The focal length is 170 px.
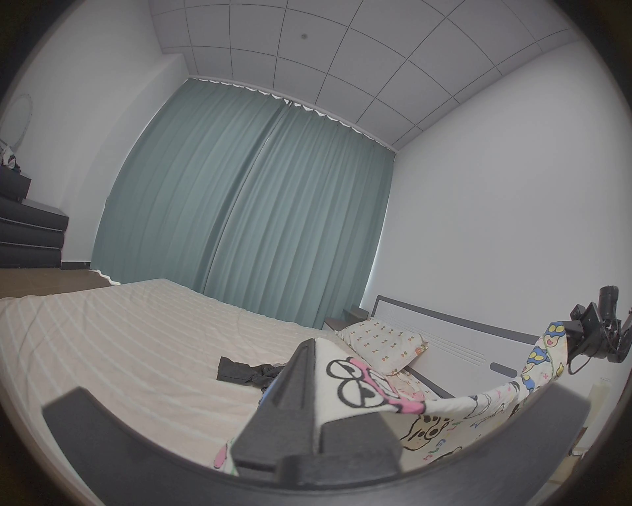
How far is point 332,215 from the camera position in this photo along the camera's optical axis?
1.88 meters

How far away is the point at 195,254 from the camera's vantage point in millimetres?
1461

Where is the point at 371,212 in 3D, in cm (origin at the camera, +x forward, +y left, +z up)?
(201.8, -70.0, 49.4)

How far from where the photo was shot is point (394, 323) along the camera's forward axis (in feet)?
4.19

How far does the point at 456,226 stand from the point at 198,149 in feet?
8.38

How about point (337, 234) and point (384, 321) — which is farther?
point (337, 234)

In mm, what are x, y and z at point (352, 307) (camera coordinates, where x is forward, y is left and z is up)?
(1916, -443, -639)

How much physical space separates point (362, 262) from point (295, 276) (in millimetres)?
812

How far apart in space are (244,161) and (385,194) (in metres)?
1.77

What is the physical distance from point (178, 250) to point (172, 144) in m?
1.27

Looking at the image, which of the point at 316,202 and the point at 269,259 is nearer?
the point at 269,259

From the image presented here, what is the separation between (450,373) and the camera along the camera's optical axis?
0.68 metres

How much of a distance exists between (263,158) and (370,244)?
5.158 ft

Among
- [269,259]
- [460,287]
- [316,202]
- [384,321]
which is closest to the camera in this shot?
[460,287]

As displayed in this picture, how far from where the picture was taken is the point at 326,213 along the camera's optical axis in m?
1.83

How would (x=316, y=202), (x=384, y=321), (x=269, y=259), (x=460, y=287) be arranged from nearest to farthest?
(x=460, y=287) → (x=384, y=321) → (x=269, y=259) → (x=316, y=202)

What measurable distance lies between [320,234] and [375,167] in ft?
4.08

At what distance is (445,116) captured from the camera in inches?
50.69

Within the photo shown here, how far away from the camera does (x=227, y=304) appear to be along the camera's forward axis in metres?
1.28

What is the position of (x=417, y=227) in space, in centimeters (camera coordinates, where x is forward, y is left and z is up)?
(143.1, -95.8, 23.2)

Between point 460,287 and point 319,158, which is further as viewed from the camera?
point 319,158

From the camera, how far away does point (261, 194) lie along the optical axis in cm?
167.5

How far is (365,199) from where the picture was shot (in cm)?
200.6
